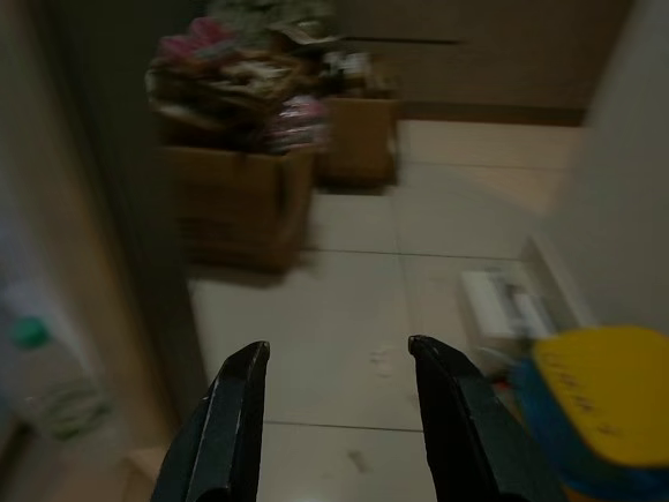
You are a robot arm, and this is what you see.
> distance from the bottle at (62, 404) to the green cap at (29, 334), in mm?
98 millimetres
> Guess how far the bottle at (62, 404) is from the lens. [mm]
481 millimetres
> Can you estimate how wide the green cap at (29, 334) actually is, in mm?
31 millimetres
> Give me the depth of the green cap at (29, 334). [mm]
425 millimetres
